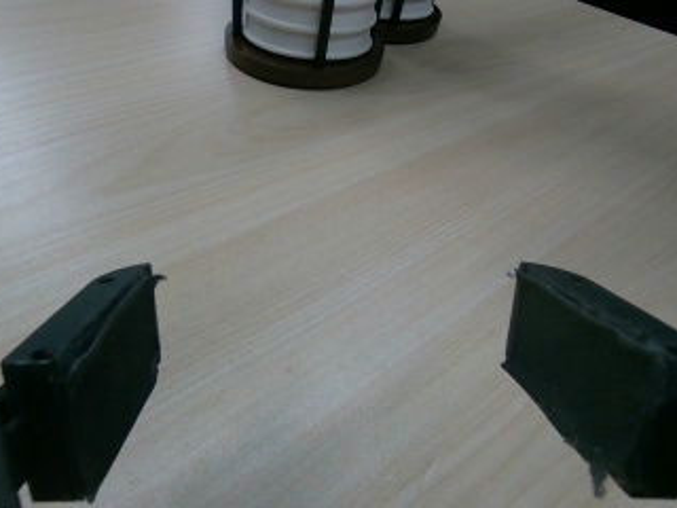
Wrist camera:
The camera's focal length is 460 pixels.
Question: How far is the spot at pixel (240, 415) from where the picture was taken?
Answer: 0.135 metres

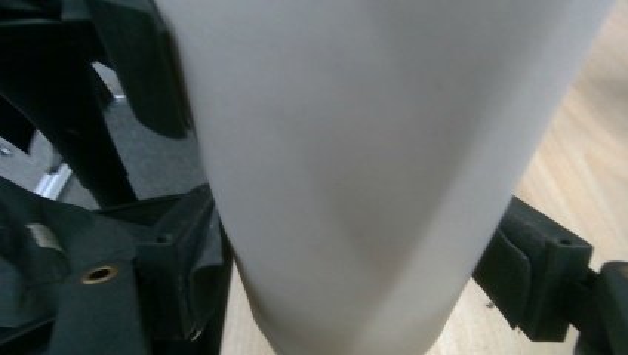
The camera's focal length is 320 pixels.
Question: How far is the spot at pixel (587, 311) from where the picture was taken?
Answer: 0.065 metres

